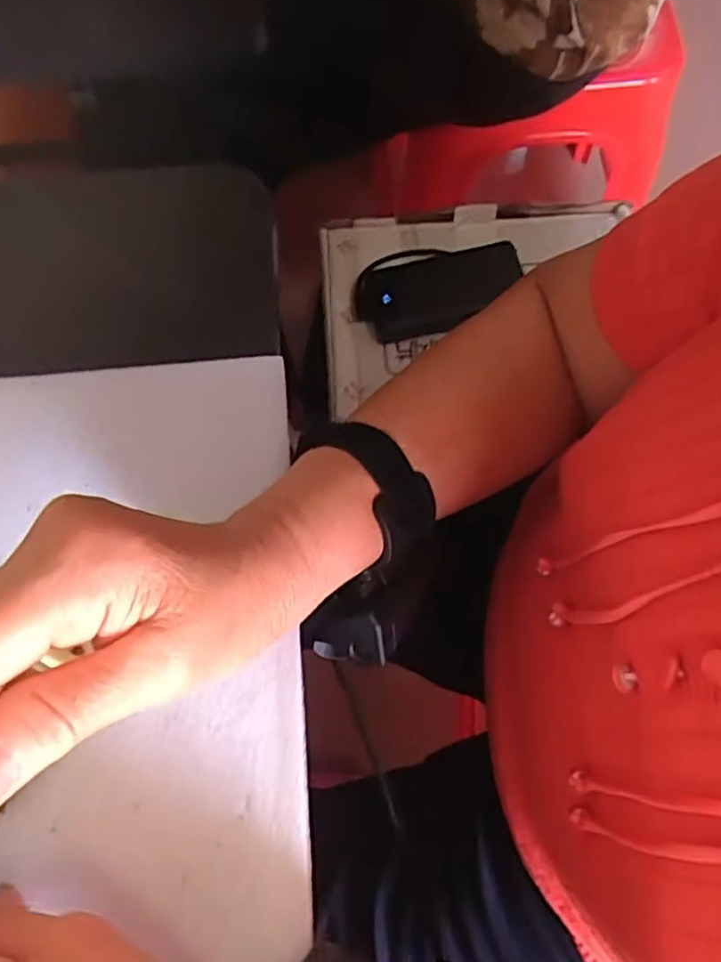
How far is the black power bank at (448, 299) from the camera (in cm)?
66.7
